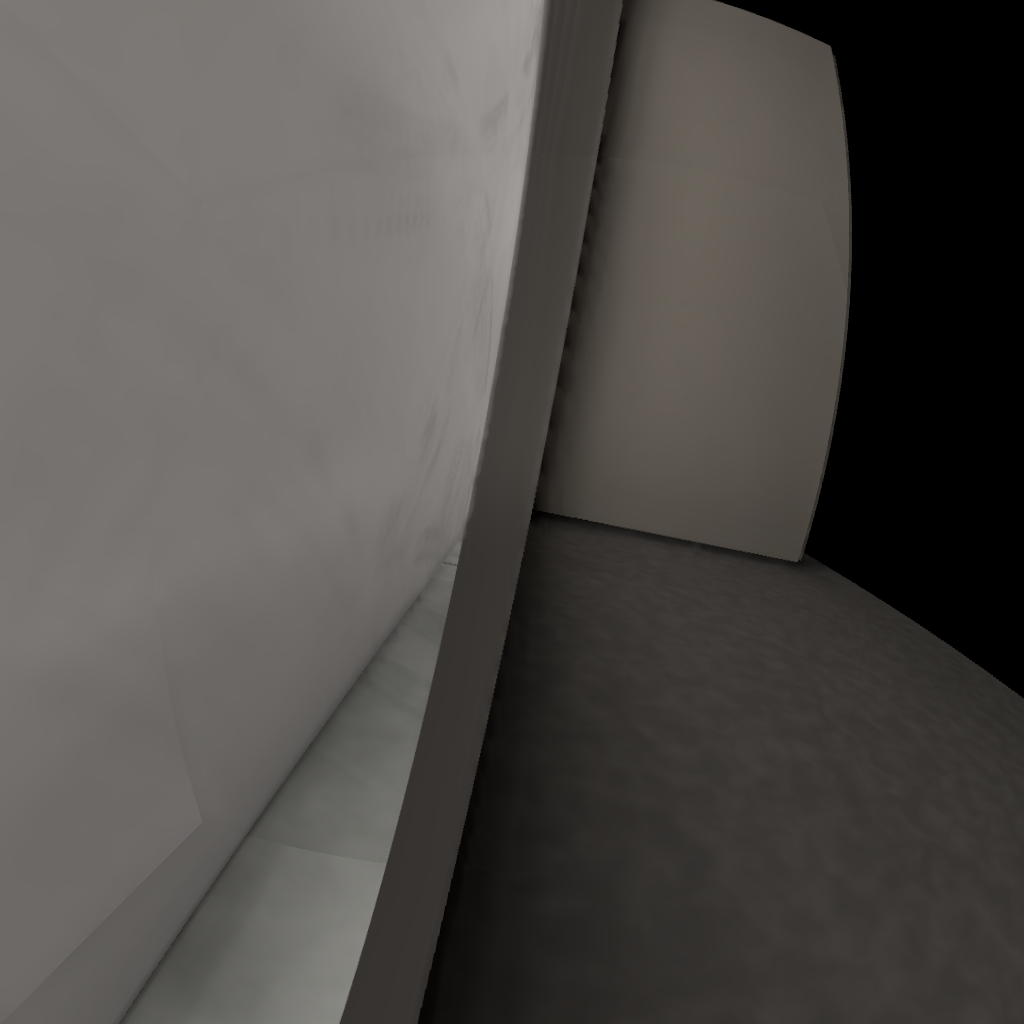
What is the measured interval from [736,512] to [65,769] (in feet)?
5.906

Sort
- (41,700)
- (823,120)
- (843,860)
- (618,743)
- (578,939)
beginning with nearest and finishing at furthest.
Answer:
1. (41,700)
2. (578,939)
3. (843,860)
4. (618,743)
5. (823,120)

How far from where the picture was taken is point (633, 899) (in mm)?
267

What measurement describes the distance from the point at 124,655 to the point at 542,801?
372 millimetres

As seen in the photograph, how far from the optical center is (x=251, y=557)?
0.817 ft

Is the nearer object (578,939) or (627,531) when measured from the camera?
(578,939)

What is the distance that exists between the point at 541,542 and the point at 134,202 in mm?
1218

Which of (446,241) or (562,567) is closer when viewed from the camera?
(446,241)

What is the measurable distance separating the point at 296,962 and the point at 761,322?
1.920m

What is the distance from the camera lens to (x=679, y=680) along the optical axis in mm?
641

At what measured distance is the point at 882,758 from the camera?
438 millimetres

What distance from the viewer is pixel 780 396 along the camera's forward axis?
4.837ft

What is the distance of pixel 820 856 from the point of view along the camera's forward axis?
0.958ft

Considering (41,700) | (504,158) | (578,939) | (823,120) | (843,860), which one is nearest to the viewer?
(41,700)

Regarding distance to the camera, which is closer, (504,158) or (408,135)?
(408,135)

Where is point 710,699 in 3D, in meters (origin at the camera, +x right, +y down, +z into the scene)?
(0.293, 0.276, 0.593)

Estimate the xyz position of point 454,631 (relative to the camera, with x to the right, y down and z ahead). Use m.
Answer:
(-0.003, 0.006, 0.023)

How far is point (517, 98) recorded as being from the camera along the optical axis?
595 mm

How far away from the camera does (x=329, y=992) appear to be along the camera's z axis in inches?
5.80

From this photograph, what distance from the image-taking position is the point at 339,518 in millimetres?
378

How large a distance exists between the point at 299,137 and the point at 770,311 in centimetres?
173.5

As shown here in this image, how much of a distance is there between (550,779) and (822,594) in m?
1.278

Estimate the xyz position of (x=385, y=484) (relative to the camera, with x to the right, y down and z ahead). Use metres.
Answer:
(-0.138, -0.030, 0.485)
